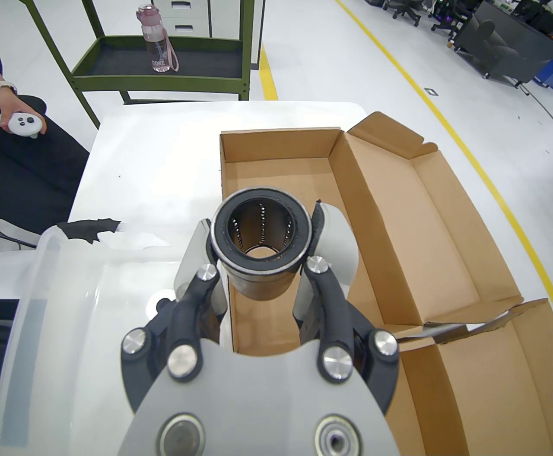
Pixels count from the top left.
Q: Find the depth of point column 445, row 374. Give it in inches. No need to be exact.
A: around 8 inches
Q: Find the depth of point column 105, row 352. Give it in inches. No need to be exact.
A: around 9 inches
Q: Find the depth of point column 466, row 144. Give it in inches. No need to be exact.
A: around 56 inches
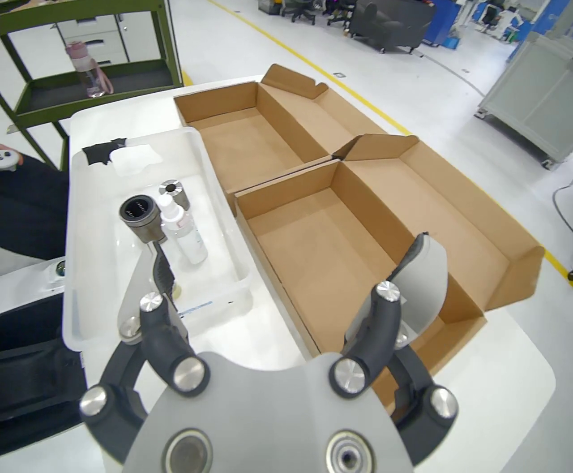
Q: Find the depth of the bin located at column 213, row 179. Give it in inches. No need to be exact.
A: around 12 inches
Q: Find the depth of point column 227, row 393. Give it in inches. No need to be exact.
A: around 2 inches
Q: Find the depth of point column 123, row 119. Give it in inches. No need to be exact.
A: around 21 inches
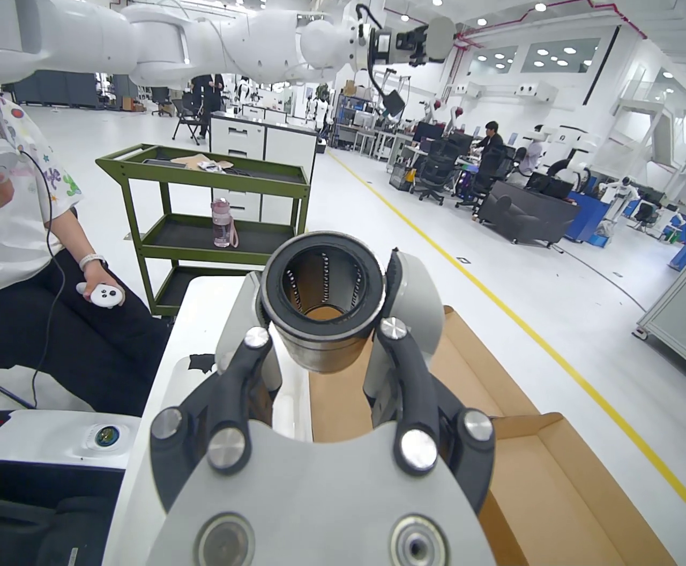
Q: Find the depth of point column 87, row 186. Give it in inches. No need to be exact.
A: around 89 inches
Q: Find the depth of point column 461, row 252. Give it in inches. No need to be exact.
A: around 101 inches
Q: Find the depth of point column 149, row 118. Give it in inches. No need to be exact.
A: around 187 inches
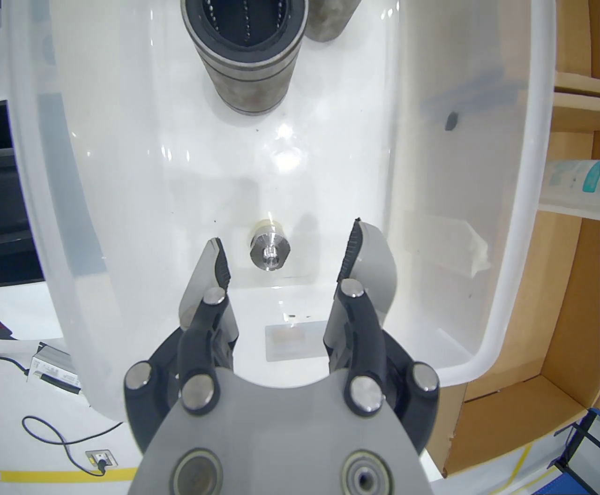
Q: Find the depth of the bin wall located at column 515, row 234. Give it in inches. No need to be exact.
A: around 4 inches
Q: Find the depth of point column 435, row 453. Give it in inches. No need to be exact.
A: around 8 inches
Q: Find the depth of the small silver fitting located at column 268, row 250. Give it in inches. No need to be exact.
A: around 5 inches
